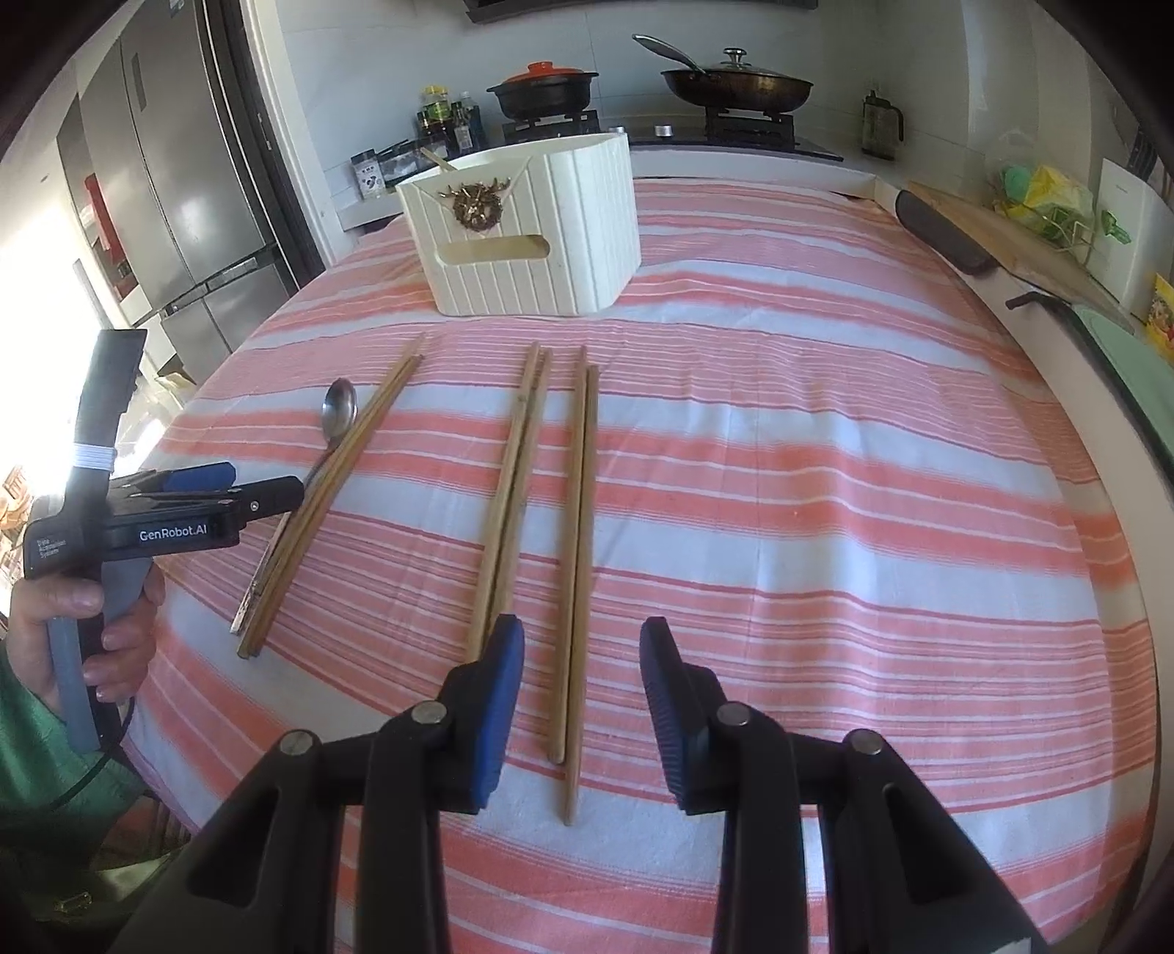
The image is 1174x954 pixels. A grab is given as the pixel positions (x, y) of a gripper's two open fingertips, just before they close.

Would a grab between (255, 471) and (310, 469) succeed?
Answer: No

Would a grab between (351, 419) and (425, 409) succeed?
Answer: No

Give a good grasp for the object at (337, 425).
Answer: [[313, 425], [379, 412]]

